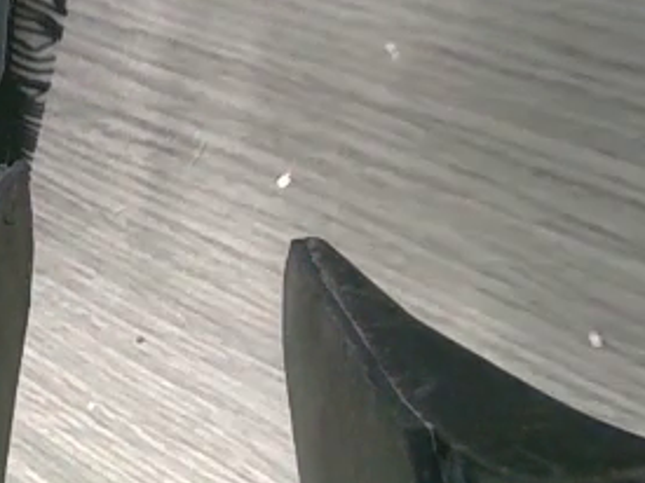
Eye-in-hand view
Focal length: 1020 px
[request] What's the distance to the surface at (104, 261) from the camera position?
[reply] 0.222 metres
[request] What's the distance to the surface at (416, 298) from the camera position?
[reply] 0.186 metres
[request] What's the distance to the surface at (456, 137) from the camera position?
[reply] 0.176 metres
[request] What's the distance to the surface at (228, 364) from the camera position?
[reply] 0.210 metres
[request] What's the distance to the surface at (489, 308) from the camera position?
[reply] 0.180 metres
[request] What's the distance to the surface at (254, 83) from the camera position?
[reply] 0.192 metres
